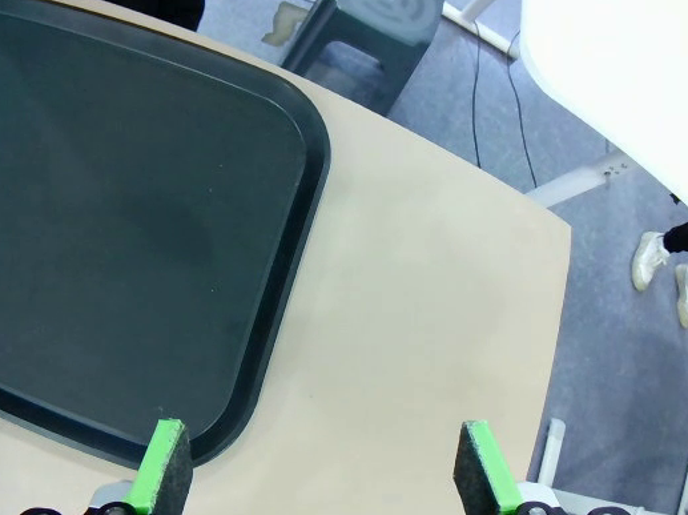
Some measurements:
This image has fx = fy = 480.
<question>What distance separates pixel [675, 342] from the camera? Round it.</question>
<answer>1.62 m.</answer>
<question>quick q: pixel [674, 89] farther from cam than pixel [159, 274]?</question>
<answer>Yes.</answer>
<question>Is pixel [108, 278] in excess of 0.4 m from the lens?</question>
<answer>No.</answer>
<question>Need depth of the black tray at [87, 217] from the camera. Round it.</question>
<answer>0.27 m.</answer>
<question>Distance between pixel [159, 274] and the black tray at [87, 217] please
Round it.</question>
<answer>0.06 m.</answer>
